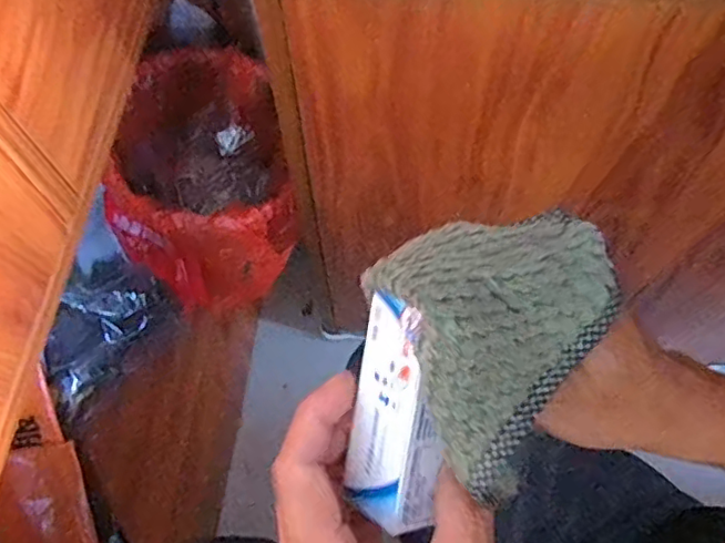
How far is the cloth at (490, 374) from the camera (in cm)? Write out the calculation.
Endpoints: (397, 248), (515, 493)
True size ≈ 10.2 cm
Size in the image = √((515 − 397)² + (493 − 248)²) = 272 px
Focal length ≈ 640 px
Distance from the camera = focal length × true size ÷ size in the image = 640 × 10.2 ÷ 272 = 24.0 cm
